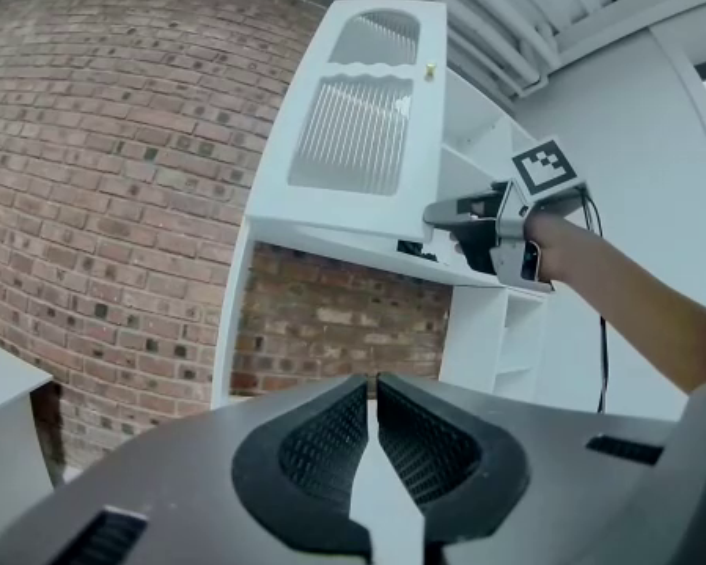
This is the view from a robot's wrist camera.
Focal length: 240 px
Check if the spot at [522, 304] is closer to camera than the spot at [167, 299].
No.
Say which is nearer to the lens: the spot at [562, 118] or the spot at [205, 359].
The spot at [205, 359].
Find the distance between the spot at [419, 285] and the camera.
Around 892 mm.
